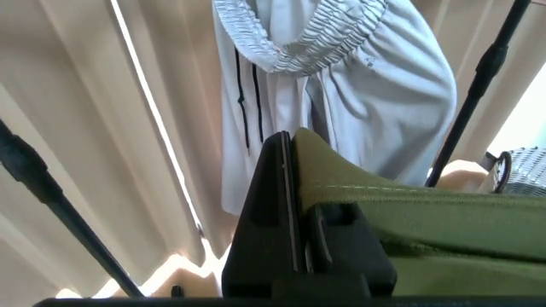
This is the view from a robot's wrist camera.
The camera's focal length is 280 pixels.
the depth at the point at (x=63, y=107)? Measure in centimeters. Roughly 49.6 cm from the viewpoint.
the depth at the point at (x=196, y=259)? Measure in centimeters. Roughly 93.5 cm from the viewpoint.
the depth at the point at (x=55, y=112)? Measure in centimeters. Roughly 49.8 cm from the viewpoint.
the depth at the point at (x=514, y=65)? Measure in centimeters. Roughly 85.0 cm from the viewpoint.
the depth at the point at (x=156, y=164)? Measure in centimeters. Roughly 64.5 cm from the viewpoint.
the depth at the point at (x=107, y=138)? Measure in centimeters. Roughly 56.3 cm from the viewpoint.
